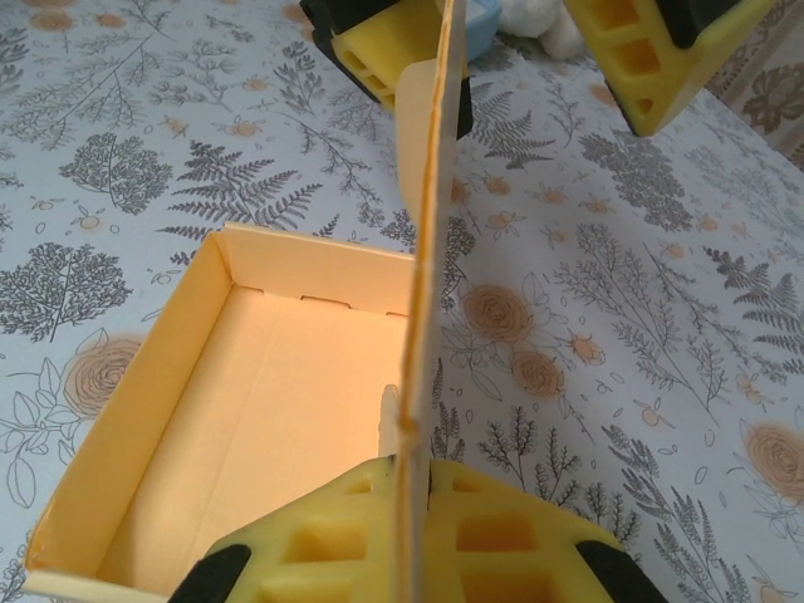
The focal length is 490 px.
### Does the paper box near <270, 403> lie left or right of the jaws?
left

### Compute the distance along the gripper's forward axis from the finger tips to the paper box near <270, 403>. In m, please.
0.108

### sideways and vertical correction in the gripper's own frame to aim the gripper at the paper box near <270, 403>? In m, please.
0.060 to the left / 0.061 down

